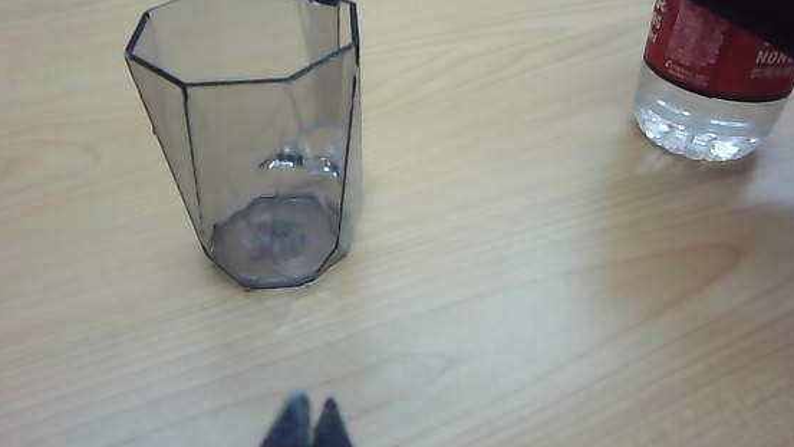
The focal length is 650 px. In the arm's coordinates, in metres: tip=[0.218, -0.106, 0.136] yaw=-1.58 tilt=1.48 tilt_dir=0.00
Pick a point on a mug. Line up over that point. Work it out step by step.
Mug: pixel (251, 145)
Going straight down, the gripper lands: below the image
Gap right in the image: about -0.035 m
Gap up in the image: about 0.123 m
Image right, in the arm's axes = (cos(yaw), sin(yaw)) = (cos(-1.58), sin(-1.58)) = (-0.009, -1.000)
Image up, in the arm's axes = (-sin(yaw), cos(yaw)) = (1.000, -0.009)
Move = gap right * image right + gap up * image up = -0.035 * (-0.009, -1.000) + 0.123 * (1.000, -0.009) = (0.123, 0.034) m
Target = tip + move = (0.218, -0.106) + (0.123, 0.034) = (0.341, -0.072) m
Distance to move = sqrt(0.123^2 + 0.034^2) = 0.128 m
Lined up already (within 0.02 m)? 0.128 >= 0.02, so no
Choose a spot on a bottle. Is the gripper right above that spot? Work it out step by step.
Bottle: pixel (710, 94)
Going straight down, the gripper lands: below the image
Gap right in the image: about 0.156 m
Gap up in the image: about 0.210 m
Image right, in the arm's axes = (cos(yaw), sin(yaw)) = (cos(-1.58), sin(-1.58)) = (-0.009, -1.000)
Image up, in the arm's axes = (-sin(yaw), cos(yaw)) = (1.000, -0.009)
Move = gap right * image right + gap up * image up = 0.156 * (-0.009, -1.000) + 0.210 * (1.000, -0.009) = (0.209, -0.158) m
Target = tip + move = (0.218, -0.106) + (0.209, -0.158) = (0.427, -0.264) m
Distance to move = sqrt(0.209^2 + (-0.158)^2) = 0.262 m
Lined up (within 0.02 m)? 0.262 >= 0.02, so no
